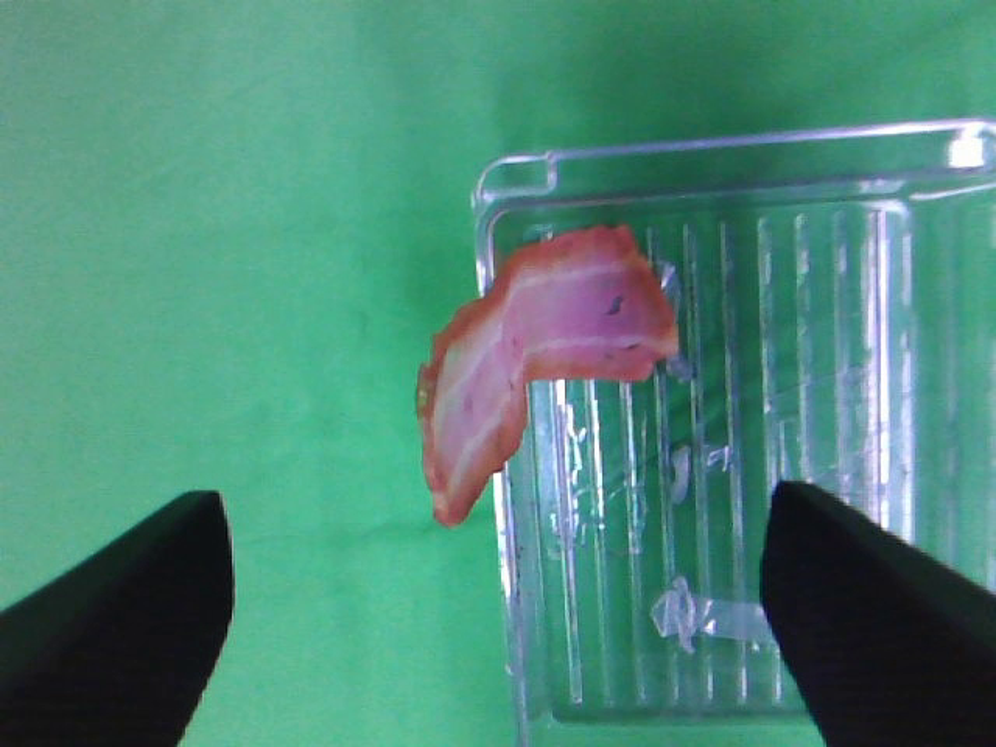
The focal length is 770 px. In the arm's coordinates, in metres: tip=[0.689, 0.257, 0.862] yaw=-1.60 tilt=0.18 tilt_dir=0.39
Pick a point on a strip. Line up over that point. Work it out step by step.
Strip: at (576, 307)
Where the gripper would land: (510, 408)
Offset right in the image ≈ 0.018 m
Offset up in the image ≈ 0.018 m
Image right, in the arm's axes = (cos(yaw), sin(yaw)) = (cos(-1.60), sin(-1.60)) = (-0.029, -1.000)
Image up, in the arm's axes = (-sin(yaw), cos(yaw)) = (1.000, -0.029)
Move = offset right × image right + offset up × image up = 0.018 × (-0.029, -1.000) + 0.018 × (1.000, -0.029) = (0.017, -0.019) m
New position = tip + move = (0.689, 0.257) + (0.017, -0.019) = (0.706, 0.238) m
Distance to move = √(0.017² + (-0.019)²) = 0.025 m
Already lined up (within 0.02 m)? 0.025 ≥ 0.02, so no
